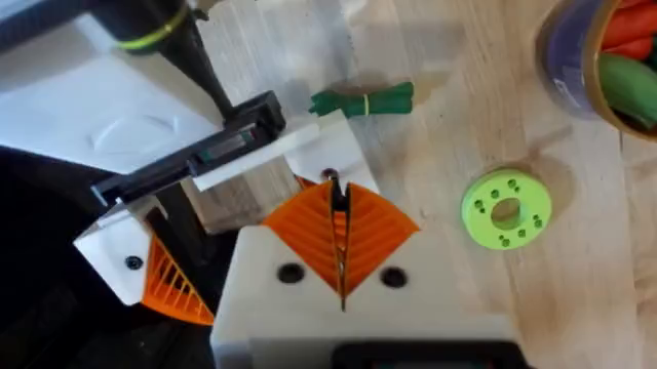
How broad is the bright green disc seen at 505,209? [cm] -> Something like 8.7 centimeters.
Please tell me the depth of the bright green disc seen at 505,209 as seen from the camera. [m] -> Its depth is about 0.406 meters.
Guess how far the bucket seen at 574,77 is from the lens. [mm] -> Around 289 millimeters.
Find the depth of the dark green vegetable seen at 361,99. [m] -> Its depth is about 0.349 meters.
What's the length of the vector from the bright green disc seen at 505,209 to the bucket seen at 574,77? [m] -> 0.161 meters
